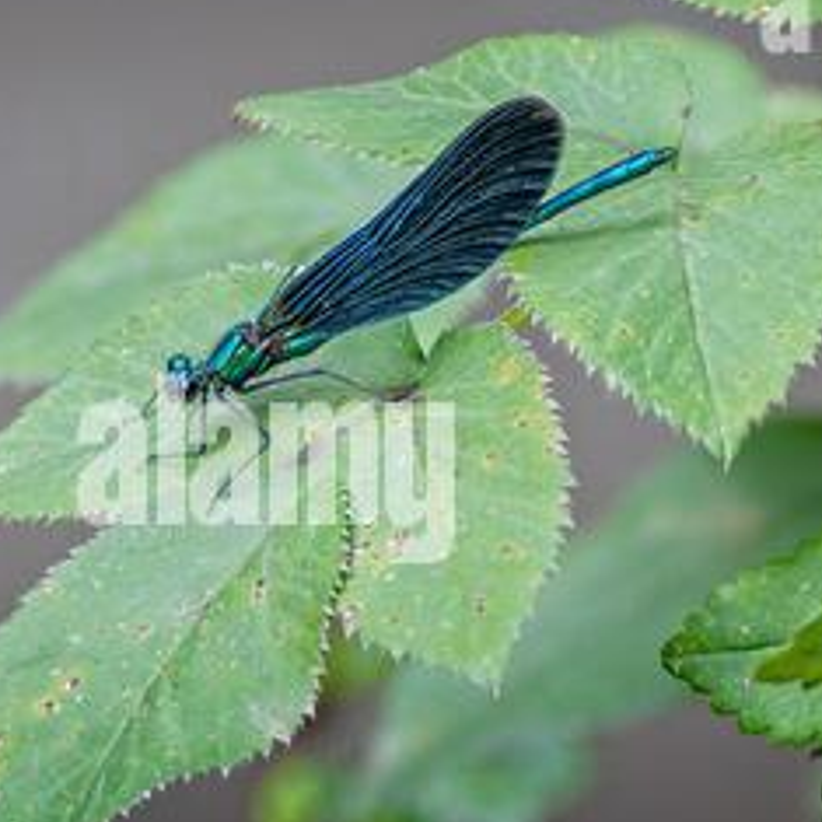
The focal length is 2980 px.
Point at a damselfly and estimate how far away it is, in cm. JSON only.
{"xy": [407, 250], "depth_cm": 25.1}
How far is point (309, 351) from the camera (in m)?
0.249
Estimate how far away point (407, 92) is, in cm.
25.1
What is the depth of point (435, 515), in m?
0.230
